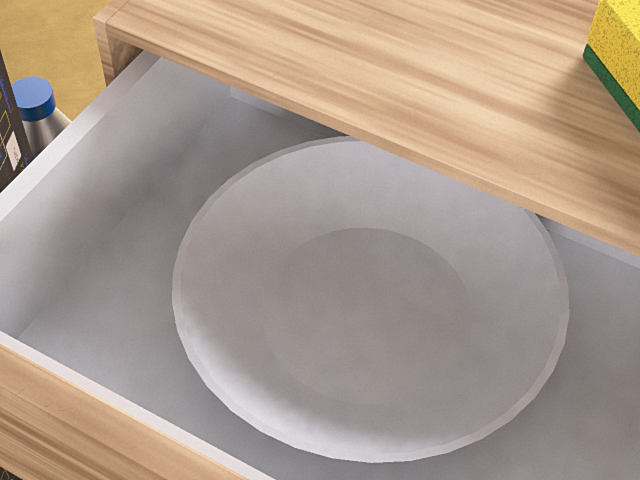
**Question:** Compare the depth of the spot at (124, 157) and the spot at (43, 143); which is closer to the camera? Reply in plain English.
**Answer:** Between the spot at (124, 157) and the spot at (43, 143), the lens is nearest to the spot at (124, 157).

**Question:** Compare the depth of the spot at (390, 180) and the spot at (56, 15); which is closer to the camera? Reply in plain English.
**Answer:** Between the spot at (390, 180) and the spot at (56, 15), the lens is nearest to the spot at (390, 180).

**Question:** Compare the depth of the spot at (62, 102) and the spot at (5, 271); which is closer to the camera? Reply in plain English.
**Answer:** Between the spot at (62, 102) and the spot at (5, 271), the lens is nearest to the spot at (5, 271).

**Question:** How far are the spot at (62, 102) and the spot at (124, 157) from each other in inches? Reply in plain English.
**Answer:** Measured point to point, the spot at (62, 102) and the spot at (124, 157) are 68.4 inches apart.

